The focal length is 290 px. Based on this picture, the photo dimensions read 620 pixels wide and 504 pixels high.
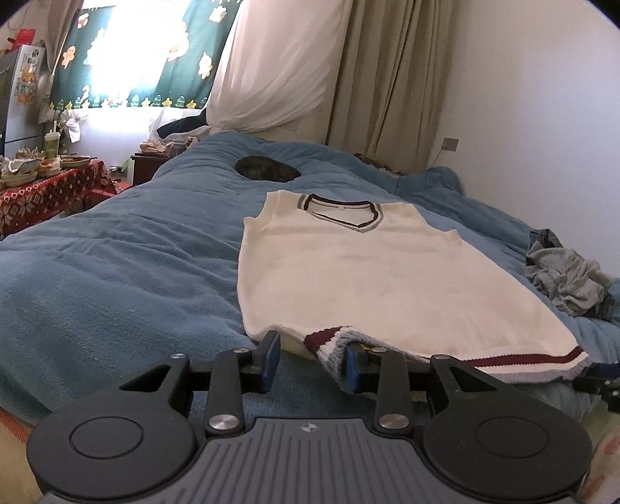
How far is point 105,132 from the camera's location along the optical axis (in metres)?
1.593

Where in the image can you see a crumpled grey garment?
[565,279]

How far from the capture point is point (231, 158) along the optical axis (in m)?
1.258

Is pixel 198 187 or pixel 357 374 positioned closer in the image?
pixel 357 374

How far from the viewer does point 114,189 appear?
1.332m

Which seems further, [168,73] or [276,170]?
[168,73]

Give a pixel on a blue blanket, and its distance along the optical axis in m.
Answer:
(116, 271), 0.212 m

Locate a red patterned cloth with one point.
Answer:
[46,189]

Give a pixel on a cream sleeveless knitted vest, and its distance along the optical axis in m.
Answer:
(371,271), 0.385 m

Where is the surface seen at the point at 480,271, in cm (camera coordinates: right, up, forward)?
(27.3, -0.3, 40.5)

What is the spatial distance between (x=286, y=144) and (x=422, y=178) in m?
0.828

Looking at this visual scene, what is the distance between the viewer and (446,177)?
59.68 inches

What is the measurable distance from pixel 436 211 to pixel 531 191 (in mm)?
523

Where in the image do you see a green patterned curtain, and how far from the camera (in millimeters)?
[127,54], 1315 millimeters

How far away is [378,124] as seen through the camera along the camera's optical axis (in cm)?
174.2

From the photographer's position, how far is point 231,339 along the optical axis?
0.190 meters

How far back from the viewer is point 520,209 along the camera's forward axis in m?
1.124

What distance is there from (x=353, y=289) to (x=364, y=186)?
2.751 feet

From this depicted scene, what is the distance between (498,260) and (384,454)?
0.586 meters

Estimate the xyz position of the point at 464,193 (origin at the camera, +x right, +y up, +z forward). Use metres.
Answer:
(0.934, 0.461, 1.527)

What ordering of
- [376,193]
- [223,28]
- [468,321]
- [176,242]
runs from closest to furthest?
[468,321] → [176,242] → [376,193] → [223,28]

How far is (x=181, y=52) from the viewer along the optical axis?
55.54 inches
